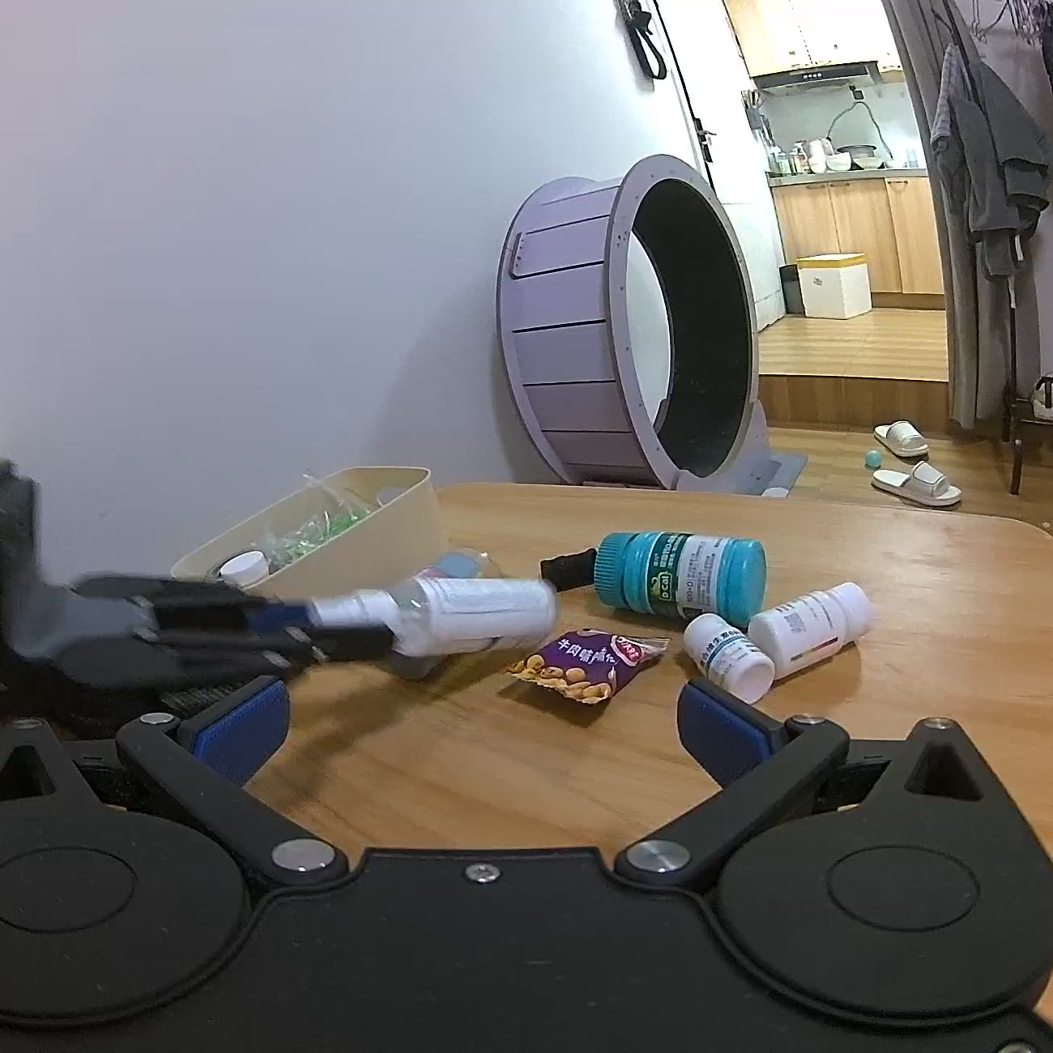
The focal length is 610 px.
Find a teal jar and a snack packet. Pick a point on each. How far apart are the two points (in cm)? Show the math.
Teal jar: pixel (675, 575), depth ≈ 30.3 cm
Snack packet: pixel (589, 667), depth ≈ 28.9 cm
Difference across the image ≈ 6.5 cm
Depth difference = 30.3 - 28.9 = 1.4 cm
Straight-line distance = √(difference across the image² + depth difference²) = √(6.5² + 1.4²) = 6.6 cm
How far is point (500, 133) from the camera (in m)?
1.26
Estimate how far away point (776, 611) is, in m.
0.26
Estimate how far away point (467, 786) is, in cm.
26.1
